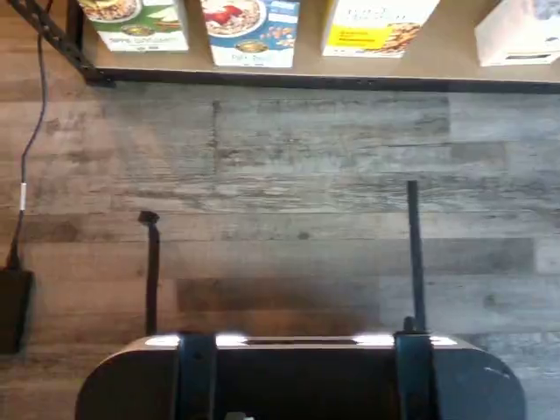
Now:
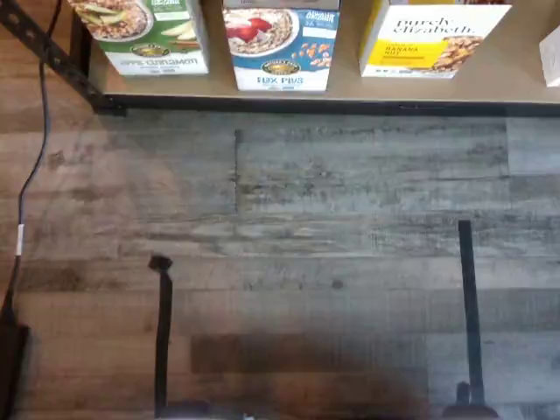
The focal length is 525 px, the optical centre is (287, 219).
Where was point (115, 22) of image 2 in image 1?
[108, 6]
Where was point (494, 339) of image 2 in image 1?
[436, 281]
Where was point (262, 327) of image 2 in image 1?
[238, 272]
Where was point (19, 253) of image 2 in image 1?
[23, 208]
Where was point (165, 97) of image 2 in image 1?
[151, 71]
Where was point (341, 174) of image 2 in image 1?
[307, 141]
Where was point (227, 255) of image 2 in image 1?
[207, 210]
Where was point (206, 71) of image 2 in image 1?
[186, 48]
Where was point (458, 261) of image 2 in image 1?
[406, 215]
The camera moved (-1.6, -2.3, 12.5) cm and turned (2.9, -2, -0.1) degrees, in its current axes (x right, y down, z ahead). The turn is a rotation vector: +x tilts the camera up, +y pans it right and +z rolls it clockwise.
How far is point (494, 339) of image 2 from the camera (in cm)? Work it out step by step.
Same point in image 1: (436, 281)
Lens distortion: small
Without the rotation = (436, 281) rotated by (-2.9, 2, 0.1) degrees = (457, 309)
Disparity in x = 457 − 494 = -37 px
Pixels from centre = 457 − 287 = 170 px
Depth = (focal length × move right − pixels from centre × move ahead) / disparity = (525 × (-1.6) − 170 × 12.5) / (-37) = (-840 − 2125) / (-37) = -2965 / (-37) = 80.1 cm
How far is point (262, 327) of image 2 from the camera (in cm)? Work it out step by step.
Same point in image 1: (238, 272)
Lens distortion: small
Without the rotation = (238, 272) rotated by (-2.9, 2, 0.1) degrees = (256, 299)
Disparity in y = 299 − 327 = -28 px
Pixels from centre = 299 − 219 = 80 px
Depth = (focal length × move down − pixels from centre × move ahead) / disparity = (525 × (-2.3) − 80 × 12.5) / (-28) = (-1207.5 − 1000) / (-28) = -2207.5 / (-28) = 78.8 cm
